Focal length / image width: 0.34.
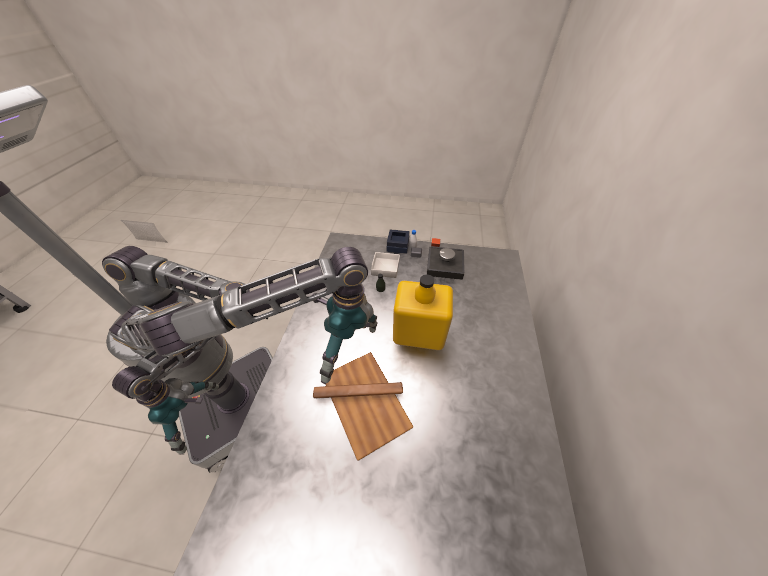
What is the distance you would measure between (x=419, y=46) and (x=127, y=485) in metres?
4.18

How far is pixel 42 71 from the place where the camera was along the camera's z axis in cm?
322.7

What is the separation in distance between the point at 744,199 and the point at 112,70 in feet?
18.01

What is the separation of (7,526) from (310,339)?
216.1cm

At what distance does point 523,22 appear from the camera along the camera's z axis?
2.54 m

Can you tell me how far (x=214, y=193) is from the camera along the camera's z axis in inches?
161.69

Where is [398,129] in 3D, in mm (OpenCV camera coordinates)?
(169, -1848, 3368)

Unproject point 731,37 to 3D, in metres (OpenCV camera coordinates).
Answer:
(1.220, -0.879, 1.014)

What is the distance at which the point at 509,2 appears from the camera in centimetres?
246.8

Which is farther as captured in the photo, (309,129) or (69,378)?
(309,129)

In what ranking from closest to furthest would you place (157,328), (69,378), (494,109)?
(157,328) < (69,378) < (494,109)

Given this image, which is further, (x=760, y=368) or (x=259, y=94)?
(x=259, y=94)

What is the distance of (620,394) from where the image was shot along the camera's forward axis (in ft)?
4.39

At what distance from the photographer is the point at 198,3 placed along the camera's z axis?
2.81 metres

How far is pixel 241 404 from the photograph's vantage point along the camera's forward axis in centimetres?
186.2

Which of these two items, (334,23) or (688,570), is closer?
(688,570)

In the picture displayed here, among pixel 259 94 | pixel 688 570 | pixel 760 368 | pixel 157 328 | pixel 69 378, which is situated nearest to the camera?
pixel 157 328

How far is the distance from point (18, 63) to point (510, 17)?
4980 mm

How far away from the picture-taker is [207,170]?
4209 millimetres

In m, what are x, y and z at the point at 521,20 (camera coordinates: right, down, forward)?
(1.207, -2.349, 2.536)

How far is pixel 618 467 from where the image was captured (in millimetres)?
1300

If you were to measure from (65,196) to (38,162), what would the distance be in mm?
409

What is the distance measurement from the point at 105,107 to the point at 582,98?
212.24 inches
